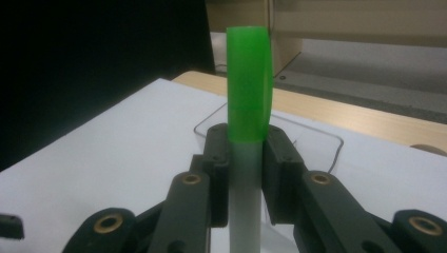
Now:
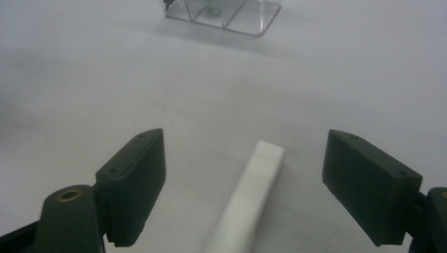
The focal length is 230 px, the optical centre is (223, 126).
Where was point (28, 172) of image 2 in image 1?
out of view
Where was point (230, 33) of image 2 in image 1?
[273, 230]
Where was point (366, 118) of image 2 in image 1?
out of view
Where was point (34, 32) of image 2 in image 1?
[101, 175]
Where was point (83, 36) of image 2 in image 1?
[139, 192]
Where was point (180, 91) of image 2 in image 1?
out of view
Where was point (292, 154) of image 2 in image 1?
out of view
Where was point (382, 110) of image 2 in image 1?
out of view
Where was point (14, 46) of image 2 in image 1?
[82, 189]
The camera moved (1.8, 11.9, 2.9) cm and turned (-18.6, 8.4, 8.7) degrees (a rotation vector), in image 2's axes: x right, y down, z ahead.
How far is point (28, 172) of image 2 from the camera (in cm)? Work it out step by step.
In image 1: out of view, so can't triangulate
Depth by eye ~ 18.8 cm
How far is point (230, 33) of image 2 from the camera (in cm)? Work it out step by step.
In image 1: (273, 230)
Lens distortion: small
With the camera's turn undone = (273, 230) rotated by (18.6, -8.4, -8.7) degrees = (244, 143)
Shift in y = 143 - 33 = 110 px
Pixels from centre = 143 - 126 = 17 px
Depth = (focal length * move down - pixels from centre * move ahead) / shift = (230 * 11.9 - 17 * 2.9) / 110 = (2737 - 49.3) / 110 = 2687.7 / 110 = 24.4 cm
